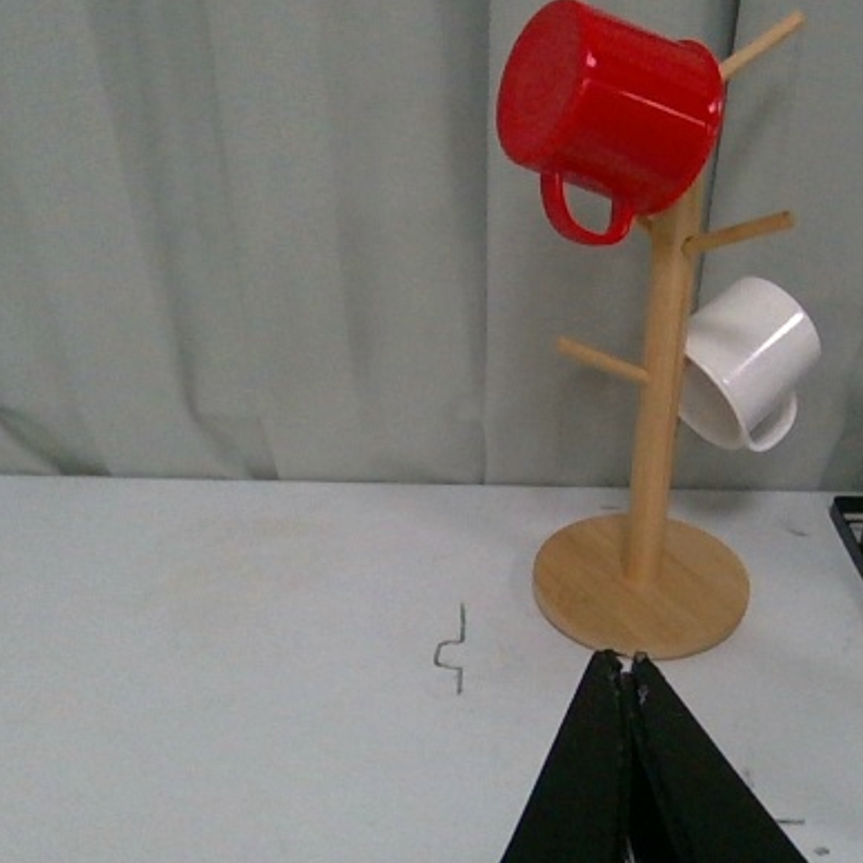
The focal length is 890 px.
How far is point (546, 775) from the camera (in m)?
0.077
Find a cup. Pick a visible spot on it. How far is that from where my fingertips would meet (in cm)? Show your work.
Where the fingertips would meet: at (600, 659), depth ~ 10.2 cm
Cup: at (608, 103), depth ~ 33.8 cm
Ahead = object depth - fingertip depth = 33.8 - 10.2 = 23.6 cm
Right of the fingertips ~ 2.4 cm
Down from the fingertips ~ -16.2 cm
Total distance = sqrt(ahead**2 + right**2 + down**2) = sqrt(23.6**2 + 2.4**2 + (-16.2)**2) = 28.7 cm
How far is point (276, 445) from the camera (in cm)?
60.2
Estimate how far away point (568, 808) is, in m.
0.073
